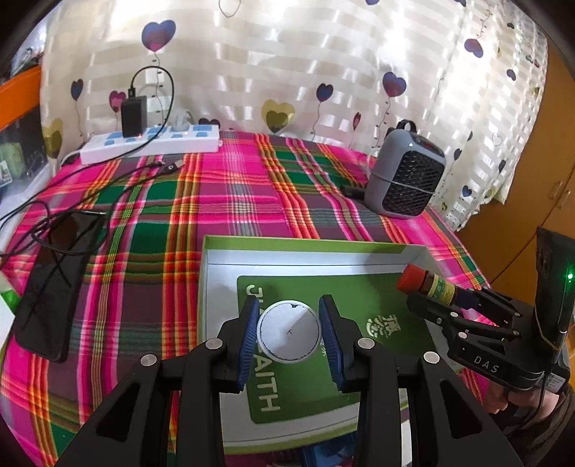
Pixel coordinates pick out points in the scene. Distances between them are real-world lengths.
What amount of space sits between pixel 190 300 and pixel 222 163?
8.69 inches

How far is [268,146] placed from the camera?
0.387 meters

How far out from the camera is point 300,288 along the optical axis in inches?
7.35

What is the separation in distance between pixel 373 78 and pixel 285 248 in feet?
1.532

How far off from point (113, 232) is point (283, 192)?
0.689ft

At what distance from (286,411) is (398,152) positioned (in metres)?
0.291

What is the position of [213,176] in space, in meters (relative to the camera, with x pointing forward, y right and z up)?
(0.272, -0.097, 0.089)

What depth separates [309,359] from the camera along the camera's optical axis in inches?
5.71

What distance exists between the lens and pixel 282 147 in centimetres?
39.7

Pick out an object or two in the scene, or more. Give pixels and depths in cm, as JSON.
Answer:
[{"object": "green-lined box", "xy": [323, 259], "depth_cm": 20.2}, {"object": "white round container", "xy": [288, 331], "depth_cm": 9.9}, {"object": "plaid bench", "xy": [230, 200], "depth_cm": 24.3}]

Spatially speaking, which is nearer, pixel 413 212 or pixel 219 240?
pixel 219 240

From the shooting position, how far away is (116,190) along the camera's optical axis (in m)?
0.212

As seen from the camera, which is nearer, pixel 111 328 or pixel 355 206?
pixel 111 328

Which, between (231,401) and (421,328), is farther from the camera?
(421,328)

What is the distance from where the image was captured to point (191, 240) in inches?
7.61

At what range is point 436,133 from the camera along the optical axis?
0.483 meters

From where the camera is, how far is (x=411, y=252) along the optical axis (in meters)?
0.228

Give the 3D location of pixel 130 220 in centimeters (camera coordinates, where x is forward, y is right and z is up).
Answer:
(18.8, -16.2, 2.5)
